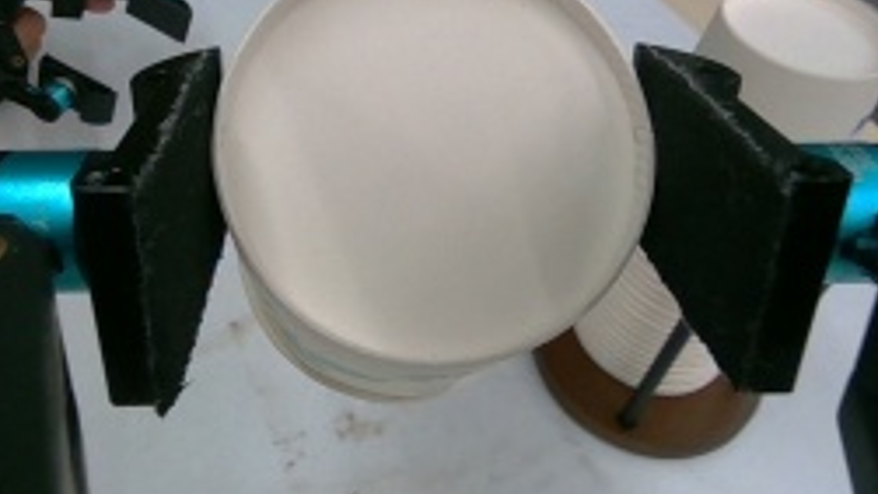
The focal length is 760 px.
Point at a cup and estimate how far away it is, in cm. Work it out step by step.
Pixel: (432, 166)
Edge pixels: (228, 221), (641, 99)
Apparent span = sqrt((641 - 228)**2 + (221 - 99)**2) = 431 px
True span ~ 5.5 cm
Depth = focal length * true span / apparent span = 760 * 5.5 / 431 = 9.7 cm
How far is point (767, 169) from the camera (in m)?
0.078
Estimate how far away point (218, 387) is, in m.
0.343
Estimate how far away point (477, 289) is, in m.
0.094
